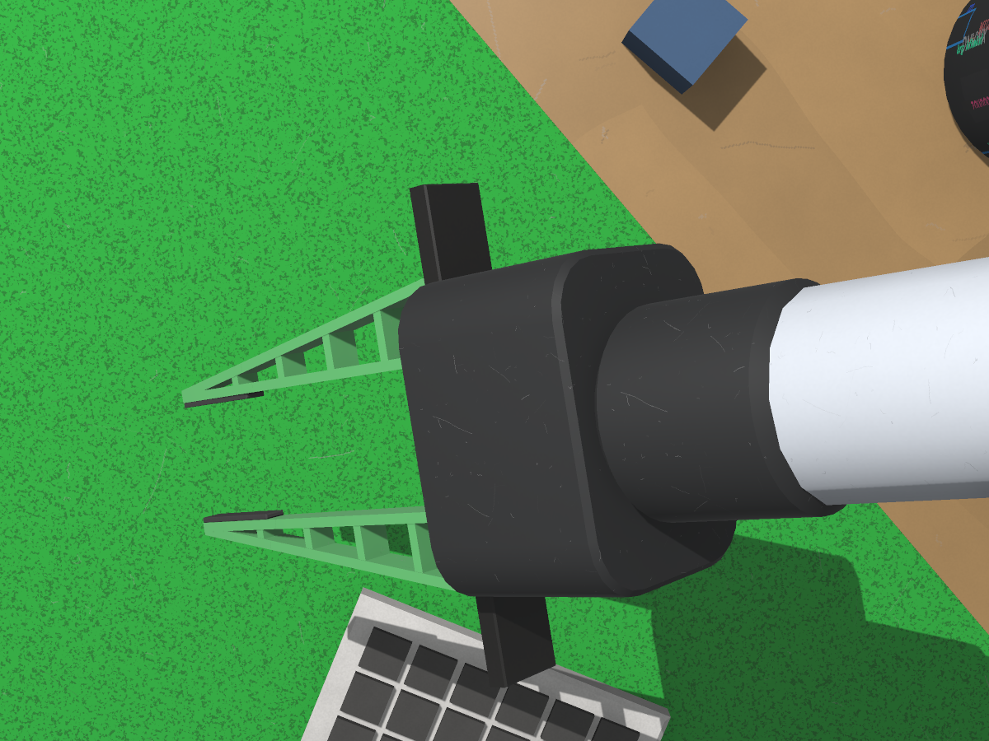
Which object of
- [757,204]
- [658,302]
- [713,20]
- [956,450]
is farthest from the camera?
[757,204]

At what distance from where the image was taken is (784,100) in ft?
1.739

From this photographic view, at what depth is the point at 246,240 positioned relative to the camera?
535 mm

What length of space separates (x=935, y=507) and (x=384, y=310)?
280 mm

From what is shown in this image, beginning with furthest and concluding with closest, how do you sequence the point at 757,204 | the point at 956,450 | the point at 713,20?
the point at 757,204, the point at 713,20, the point at 956,450

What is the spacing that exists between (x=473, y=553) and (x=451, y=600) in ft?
0.780

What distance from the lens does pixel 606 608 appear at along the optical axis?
0.548 m

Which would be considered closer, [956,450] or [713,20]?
[956,450]

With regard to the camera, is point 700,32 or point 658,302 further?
point 700,32

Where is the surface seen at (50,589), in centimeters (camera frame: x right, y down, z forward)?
(-17.5, 8.7, 54.7)

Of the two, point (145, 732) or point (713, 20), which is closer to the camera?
point (713, 20)

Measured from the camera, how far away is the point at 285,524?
15.71 inches

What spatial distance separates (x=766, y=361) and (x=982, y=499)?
0.313 m

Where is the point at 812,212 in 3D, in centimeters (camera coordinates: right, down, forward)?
(12.2, -6.1, 53.4)

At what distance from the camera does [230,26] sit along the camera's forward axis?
52.8cm

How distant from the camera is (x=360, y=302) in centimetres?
53.7

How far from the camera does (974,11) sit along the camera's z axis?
50.1 centimetres

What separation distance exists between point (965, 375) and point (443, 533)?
0.424ft

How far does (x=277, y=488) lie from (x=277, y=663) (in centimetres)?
7.0

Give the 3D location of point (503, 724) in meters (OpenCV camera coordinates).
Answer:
(0.003, 0.138, 0.538)

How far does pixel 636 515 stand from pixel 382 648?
0.252m

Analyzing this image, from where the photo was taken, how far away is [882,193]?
0.533m

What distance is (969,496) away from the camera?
10.11 inches
